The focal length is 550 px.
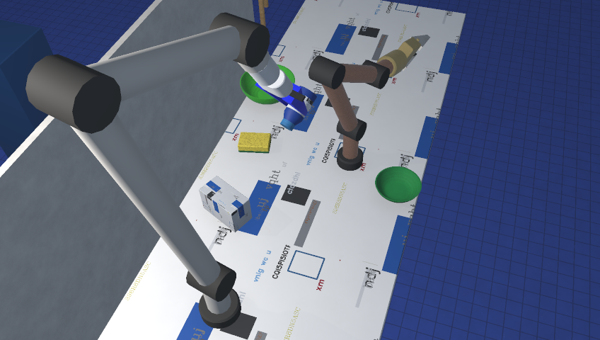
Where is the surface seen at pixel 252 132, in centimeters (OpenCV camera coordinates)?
(-13.9, -11.1, 161.5)

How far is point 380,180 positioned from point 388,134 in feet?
0.638

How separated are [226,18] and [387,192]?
2.387 ft

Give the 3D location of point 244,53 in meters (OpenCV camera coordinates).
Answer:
(-0.088, -0.183, 0.865)

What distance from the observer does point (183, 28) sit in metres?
1.781

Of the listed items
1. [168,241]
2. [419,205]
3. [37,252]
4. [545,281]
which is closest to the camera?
[168,241]

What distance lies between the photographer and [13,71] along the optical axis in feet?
6.733

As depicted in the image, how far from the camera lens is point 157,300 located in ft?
4.143

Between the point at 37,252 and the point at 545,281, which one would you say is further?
the point at 545,281

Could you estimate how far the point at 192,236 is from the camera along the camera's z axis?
0.945m

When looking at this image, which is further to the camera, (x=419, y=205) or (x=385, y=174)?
(x=419, y=205)

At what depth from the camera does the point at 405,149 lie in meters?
1.549

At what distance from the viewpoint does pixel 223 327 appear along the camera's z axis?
120.8 cm

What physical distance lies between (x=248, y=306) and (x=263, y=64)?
0.579 m

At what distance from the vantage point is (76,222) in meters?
1.475

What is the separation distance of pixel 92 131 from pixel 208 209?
80.0 centimetres

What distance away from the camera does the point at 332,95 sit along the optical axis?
4.008ft
